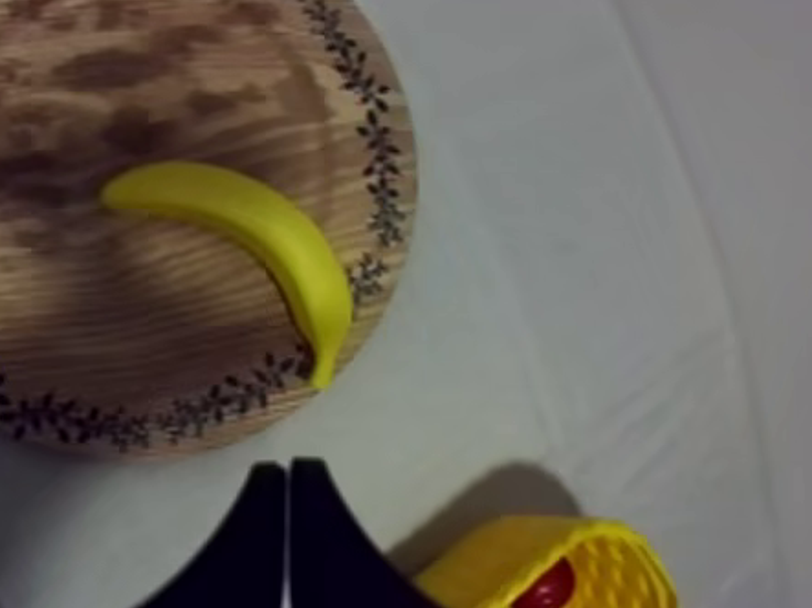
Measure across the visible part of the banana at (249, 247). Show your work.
True span ≈ 12.4 cm
Endpoints: (155, 165), (346, 332)
Span in the image = sqrt((346 - 155)^2 + (332 - 165)^2) = 254 px
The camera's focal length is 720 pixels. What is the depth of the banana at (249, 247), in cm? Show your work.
Depth = focal length * true span / span in the image = 720 * 12.4 / 254 = 35.1 cm
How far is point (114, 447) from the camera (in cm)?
33.6
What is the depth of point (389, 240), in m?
0.382
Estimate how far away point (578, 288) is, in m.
0.439
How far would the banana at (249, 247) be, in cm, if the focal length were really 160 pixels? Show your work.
Depth = focal length * true span / span in the image = 160 * 12.4 / 254 = 7.8 cm
